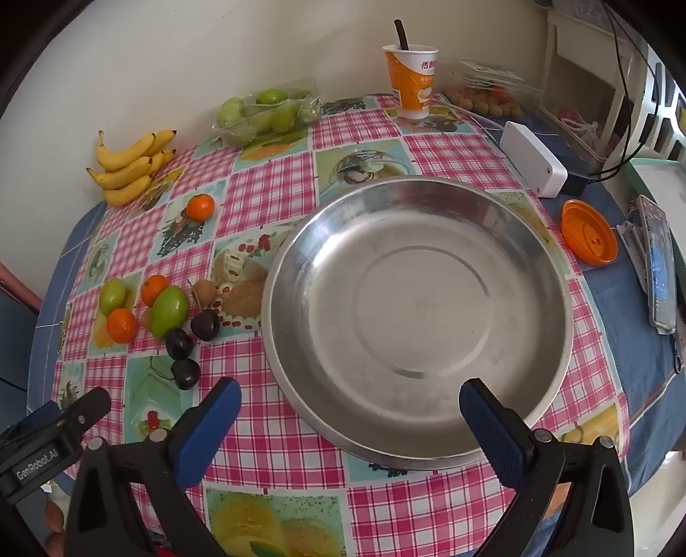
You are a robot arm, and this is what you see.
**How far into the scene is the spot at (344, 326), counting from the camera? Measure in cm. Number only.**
20.0

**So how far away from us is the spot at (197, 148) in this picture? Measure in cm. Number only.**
40.8

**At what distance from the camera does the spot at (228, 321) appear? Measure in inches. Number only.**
8.6

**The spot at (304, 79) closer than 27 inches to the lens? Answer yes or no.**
yes

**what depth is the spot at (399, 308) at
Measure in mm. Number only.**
201

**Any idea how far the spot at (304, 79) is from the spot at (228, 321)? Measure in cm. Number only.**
45.0

